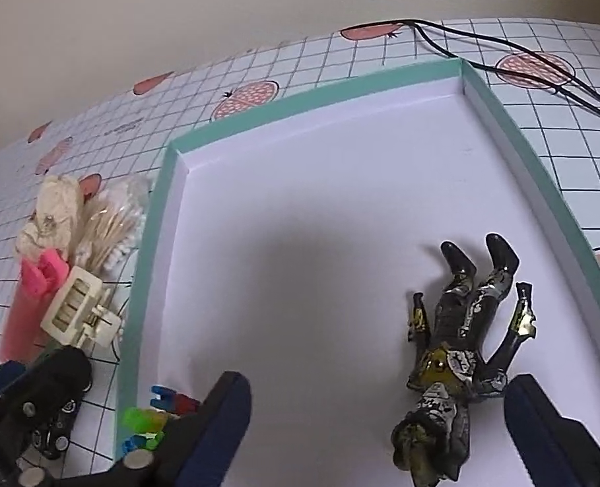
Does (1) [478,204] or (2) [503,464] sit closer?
(2) [503,464]

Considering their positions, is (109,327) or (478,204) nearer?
(478,204)

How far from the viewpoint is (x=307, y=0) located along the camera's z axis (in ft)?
1.38

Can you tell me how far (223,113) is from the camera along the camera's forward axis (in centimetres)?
36.1

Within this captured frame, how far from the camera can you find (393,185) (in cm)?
23.4

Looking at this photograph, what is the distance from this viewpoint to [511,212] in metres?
0.20

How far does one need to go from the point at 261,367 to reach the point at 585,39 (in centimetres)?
39.1

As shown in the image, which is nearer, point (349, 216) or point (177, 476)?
point (177, 476)

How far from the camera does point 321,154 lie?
0.890 feet

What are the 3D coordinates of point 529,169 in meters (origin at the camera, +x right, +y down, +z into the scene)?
(0.119, -0.041, 0.186)

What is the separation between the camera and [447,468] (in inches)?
4.45

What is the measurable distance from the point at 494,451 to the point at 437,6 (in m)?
0.44

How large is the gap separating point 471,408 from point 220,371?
123 millimetres

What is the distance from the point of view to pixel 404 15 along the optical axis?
40.6cm

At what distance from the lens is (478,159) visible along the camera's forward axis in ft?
0.74

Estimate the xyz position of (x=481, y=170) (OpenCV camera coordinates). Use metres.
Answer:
(0.105, -0.044, 0.219)

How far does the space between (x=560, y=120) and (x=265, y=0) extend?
1.204ft
